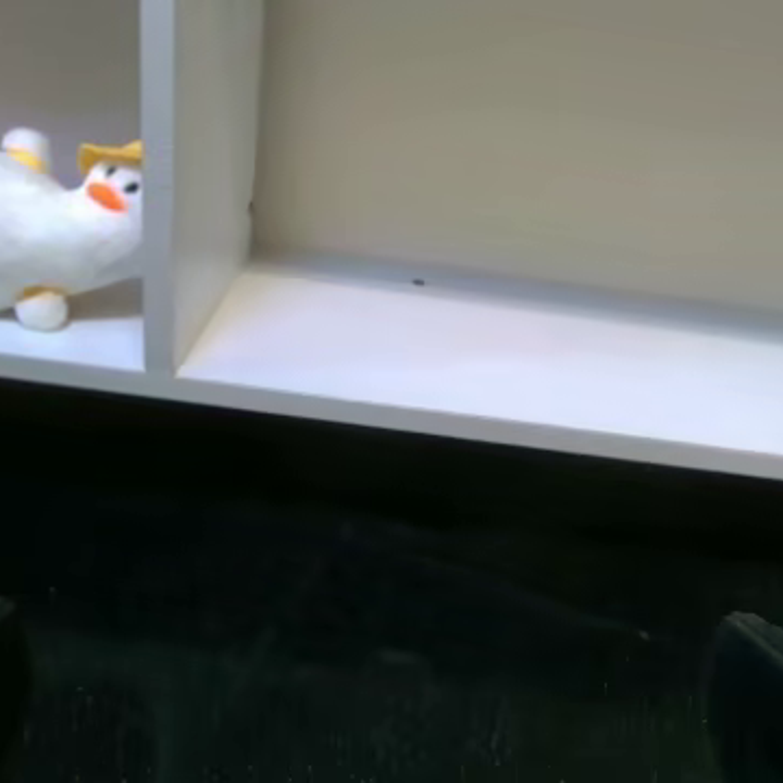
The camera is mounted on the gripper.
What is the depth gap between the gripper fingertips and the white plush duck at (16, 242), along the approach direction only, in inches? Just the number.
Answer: 9.0
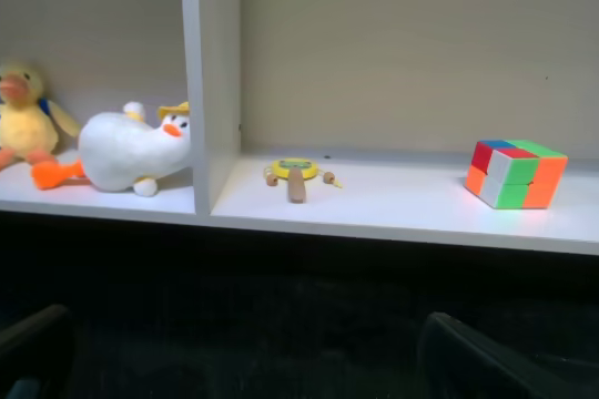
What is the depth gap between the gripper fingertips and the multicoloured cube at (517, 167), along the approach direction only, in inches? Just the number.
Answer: 8.8
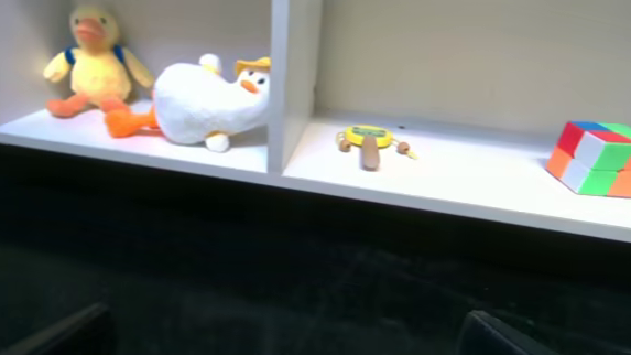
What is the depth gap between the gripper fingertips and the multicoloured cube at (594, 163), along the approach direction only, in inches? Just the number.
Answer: 8.4
